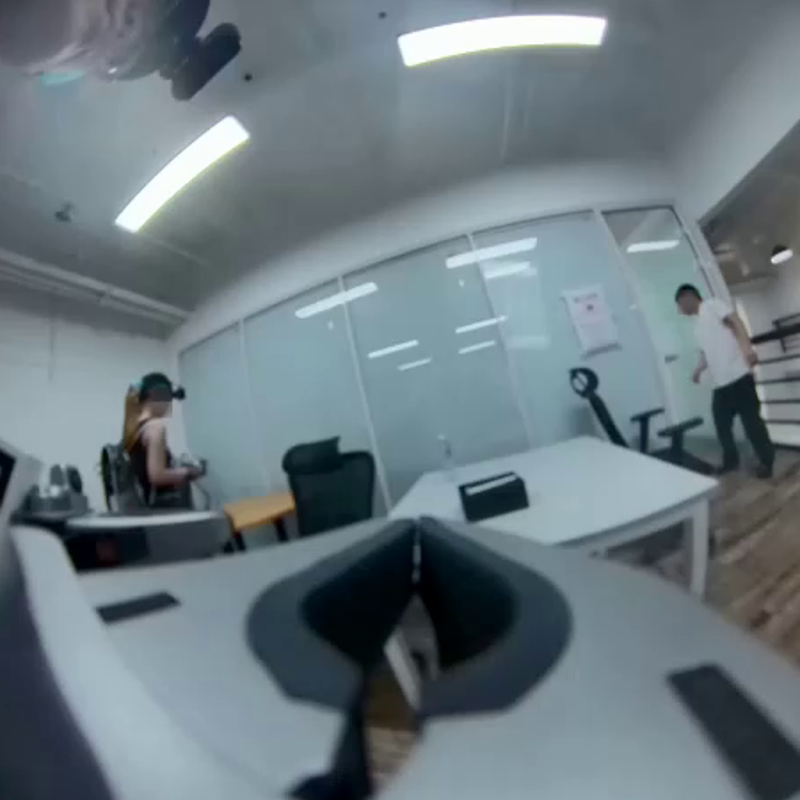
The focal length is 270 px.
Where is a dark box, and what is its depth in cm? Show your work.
Location: (493, 495)
Endpoints: (460, 505), (526, 487)
Size in the image = sqrt((526 - 460)^2 + (505 - 487)^2) = 68 px
Real size ≈ 20.4 cm
Depth = focal length * real size / size in the image = 270 * 20.4 / 68 = 81.0 cm
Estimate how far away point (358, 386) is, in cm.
200.4
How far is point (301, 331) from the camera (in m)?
2.16
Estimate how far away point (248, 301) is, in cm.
236.2
